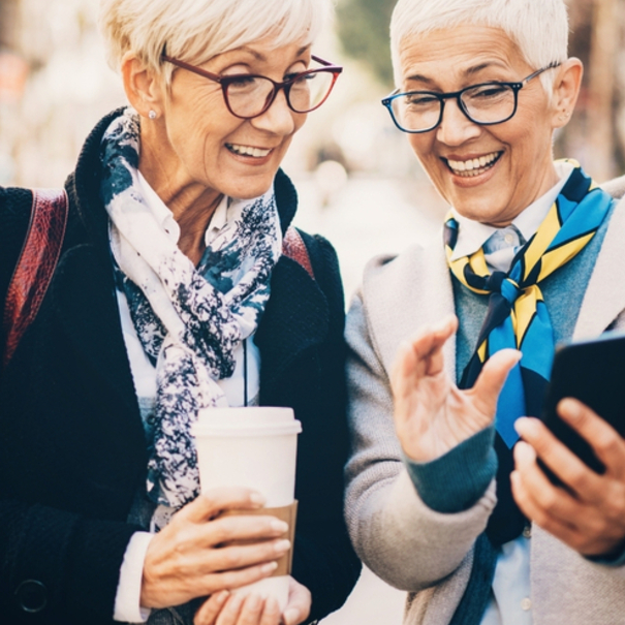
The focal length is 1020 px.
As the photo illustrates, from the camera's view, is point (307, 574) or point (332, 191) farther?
point (332, 191)

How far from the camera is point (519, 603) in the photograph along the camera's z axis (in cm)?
202

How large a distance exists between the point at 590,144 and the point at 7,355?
20.5 meters

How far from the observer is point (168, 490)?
1.98 meters

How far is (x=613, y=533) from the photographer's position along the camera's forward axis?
5.07 feet

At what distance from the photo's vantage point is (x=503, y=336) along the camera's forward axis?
2.12 m

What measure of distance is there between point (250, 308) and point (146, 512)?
47cm

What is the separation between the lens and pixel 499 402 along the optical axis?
2072 mm

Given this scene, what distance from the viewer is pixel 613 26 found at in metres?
19.8

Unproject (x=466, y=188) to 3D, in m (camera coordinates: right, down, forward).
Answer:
(0.35, -0.28, 2.33)

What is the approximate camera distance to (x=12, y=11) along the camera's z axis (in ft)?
92.9

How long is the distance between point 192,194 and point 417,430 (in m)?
0.79

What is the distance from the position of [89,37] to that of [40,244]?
1295 inches

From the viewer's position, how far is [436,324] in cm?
173

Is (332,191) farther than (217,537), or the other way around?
(332,191)

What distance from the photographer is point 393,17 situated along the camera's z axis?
2422 millimetres

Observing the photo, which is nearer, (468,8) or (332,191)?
(468,8)

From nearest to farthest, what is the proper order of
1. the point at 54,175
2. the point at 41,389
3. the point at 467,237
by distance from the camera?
the point at 41,389
the point at 467,237
the point at 54,175

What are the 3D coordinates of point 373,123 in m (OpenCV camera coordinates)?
(4.53, -14.04, 76.12)

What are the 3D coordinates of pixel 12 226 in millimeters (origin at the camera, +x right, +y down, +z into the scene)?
(-589, -169, 2022)

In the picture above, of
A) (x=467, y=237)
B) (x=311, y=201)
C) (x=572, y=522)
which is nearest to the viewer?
(x=572, y=522)

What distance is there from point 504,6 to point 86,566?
144 cm

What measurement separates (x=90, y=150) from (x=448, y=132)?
0.78 metres
